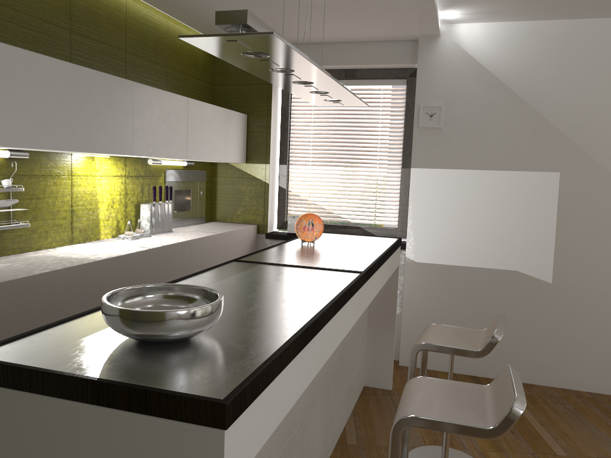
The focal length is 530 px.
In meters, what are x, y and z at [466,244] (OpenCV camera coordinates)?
(1.27, 0.12, 4.18)

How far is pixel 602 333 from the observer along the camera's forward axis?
396cm

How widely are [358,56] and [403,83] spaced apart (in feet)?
1.46

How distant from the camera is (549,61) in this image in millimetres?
3894

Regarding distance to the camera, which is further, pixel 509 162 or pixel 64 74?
pixel 509 162

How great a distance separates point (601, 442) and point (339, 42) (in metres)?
3.47

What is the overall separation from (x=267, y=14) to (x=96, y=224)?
1852 millimetres

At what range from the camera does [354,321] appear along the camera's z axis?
7.40 feet

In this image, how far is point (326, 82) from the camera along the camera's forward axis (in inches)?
95.0

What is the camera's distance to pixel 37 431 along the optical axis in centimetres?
114

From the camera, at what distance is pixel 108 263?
2.78 metres

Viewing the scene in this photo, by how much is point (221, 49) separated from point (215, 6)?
198cm

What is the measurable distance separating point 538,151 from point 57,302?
3399 mm

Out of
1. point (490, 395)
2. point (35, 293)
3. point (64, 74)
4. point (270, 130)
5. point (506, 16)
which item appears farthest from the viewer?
point (270, 130)

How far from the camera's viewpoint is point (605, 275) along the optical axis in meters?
3.92

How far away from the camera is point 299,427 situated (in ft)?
7.55

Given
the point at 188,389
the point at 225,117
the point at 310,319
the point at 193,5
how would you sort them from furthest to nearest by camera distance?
the point at 225,117
the point at 193,5
the point at 310,319
the point at 188,389

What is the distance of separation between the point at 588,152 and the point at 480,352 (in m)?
2.13

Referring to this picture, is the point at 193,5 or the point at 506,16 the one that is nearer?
the point at 193,5

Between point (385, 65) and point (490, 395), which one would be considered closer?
point (490, 395)

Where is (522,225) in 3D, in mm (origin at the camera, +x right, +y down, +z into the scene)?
(1665, -30, 4050)

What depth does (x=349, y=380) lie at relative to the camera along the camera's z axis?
336 centimetres

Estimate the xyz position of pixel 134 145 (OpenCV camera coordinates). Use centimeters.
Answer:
(-101, -49, 314)
